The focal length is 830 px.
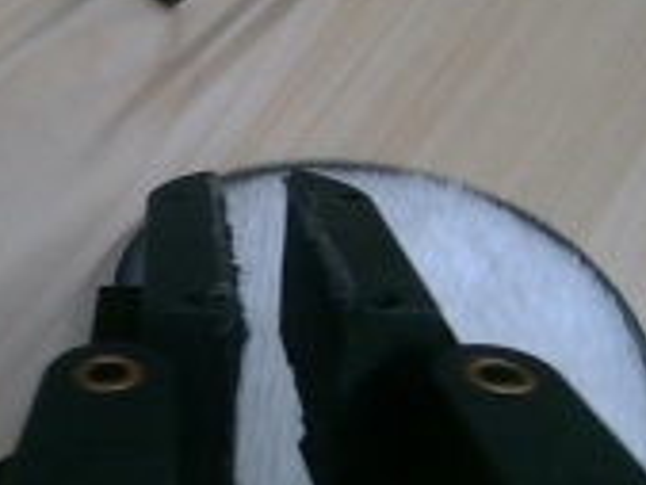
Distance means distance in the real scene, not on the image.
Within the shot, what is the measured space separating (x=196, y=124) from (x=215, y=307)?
0.321 feet

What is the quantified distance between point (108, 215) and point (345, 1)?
8.1 cm

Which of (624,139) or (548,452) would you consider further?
(624,139)

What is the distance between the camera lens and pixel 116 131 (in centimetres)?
16.5

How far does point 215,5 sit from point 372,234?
0.359ft

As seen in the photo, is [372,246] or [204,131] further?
[204,131]

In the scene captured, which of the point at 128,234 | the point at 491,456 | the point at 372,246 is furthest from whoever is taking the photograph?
the point at 128,234

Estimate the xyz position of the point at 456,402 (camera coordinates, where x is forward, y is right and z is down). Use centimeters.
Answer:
(7.1, 1.0, 1.3)

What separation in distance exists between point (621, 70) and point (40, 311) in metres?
0.150

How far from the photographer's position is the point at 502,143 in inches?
7.58

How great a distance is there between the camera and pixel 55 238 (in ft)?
0.497

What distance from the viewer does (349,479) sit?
0.084 meters

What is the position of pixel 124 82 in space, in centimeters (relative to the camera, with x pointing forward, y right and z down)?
(17.0, -4.2, -3.4)

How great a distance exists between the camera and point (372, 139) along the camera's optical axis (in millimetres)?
183

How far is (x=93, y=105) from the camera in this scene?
0.543 ft

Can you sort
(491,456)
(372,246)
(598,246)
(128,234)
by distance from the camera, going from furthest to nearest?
(598,246) → (128,234) → (372,246) → (491,456)

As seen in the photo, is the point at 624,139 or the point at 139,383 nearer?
the point at 139,383

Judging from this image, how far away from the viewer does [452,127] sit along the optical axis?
19.0 cm

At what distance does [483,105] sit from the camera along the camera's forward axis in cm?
19.6

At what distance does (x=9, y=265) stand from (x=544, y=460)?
0.363 ft

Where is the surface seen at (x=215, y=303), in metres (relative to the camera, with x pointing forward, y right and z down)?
(0.080, -0.011, 0.006)

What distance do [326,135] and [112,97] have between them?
0.152 ft

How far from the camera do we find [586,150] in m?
0.199
